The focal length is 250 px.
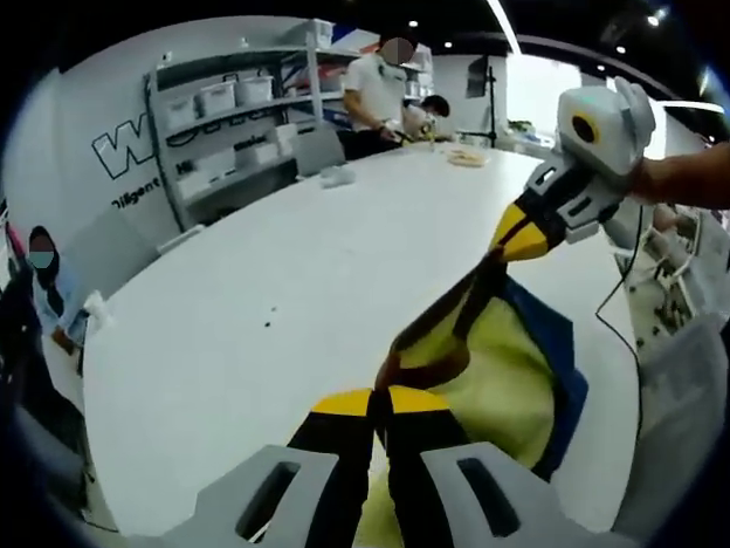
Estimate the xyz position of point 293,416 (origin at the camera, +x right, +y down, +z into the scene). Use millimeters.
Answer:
(-84, 164, 246)

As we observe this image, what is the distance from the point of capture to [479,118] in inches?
146.95

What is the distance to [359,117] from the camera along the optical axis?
1245mm

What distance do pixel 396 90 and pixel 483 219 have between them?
123.6 centimetres

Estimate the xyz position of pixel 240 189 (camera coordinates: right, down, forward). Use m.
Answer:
(-1.250, -0.845, 2.165)

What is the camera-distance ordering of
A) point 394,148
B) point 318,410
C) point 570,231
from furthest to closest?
1. point 394,148
2. point 570,231
3. point 318,410

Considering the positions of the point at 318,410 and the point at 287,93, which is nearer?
the point at 318,410

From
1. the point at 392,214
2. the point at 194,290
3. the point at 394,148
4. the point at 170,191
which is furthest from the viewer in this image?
the point at 170,191

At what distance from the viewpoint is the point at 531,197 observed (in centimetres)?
17.1

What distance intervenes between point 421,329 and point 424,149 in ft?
5.21

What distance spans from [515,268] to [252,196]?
2.51 meters

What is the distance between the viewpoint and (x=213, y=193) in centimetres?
194.4

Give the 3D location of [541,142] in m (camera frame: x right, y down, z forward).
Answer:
(2.390, -1.810, 2.408)

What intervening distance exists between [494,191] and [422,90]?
3.88 meters

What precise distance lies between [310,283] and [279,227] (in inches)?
11.50

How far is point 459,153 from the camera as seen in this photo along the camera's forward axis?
1212mm

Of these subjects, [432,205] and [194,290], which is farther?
[432,205]

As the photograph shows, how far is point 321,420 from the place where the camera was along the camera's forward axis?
78 millimetres

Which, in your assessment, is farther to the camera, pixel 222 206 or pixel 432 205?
pixel 222 206

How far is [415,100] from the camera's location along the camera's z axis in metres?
3.17

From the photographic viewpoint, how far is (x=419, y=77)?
345.3 cm

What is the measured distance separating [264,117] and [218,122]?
573 mm

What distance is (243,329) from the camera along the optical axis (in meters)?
0.36
